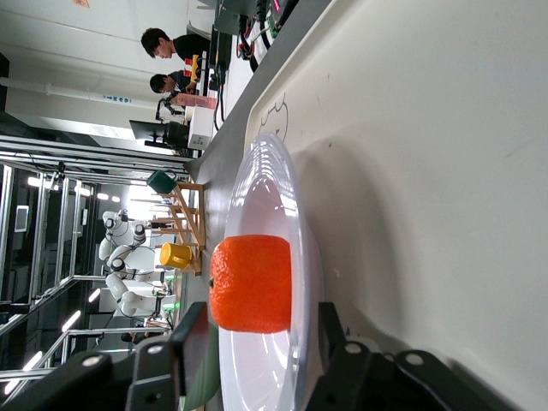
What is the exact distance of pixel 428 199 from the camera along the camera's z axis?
12.2 cm

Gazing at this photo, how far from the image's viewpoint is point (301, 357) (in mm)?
124

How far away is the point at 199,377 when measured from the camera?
0.453 m

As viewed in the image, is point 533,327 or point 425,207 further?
point 425,207

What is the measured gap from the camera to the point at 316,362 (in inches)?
5.71

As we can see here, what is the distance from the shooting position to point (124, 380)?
0.105 metres

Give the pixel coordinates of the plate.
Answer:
(274, 197)

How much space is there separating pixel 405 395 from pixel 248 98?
1.538ft

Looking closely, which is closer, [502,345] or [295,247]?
[502,345]

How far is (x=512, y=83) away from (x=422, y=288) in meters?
0.072

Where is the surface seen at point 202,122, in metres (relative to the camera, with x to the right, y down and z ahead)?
(-0.249, -0.285, 1.112)

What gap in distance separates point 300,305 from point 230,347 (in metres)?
0.182

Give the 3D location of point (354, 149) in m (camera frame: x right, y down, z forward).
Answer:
(0.041, -0.031, 0.177)

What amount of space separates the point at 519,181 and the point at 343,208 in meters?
0.095

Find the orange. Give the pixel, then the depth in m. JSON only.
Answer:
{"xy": [253, 282], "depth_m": 0.187}

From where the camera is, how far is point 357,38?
0.606ft

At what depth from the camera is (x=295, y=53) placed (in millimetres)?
259

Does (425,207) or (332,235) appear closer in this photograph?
(425,207)

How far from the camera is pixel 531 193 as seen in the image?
0.087 meters
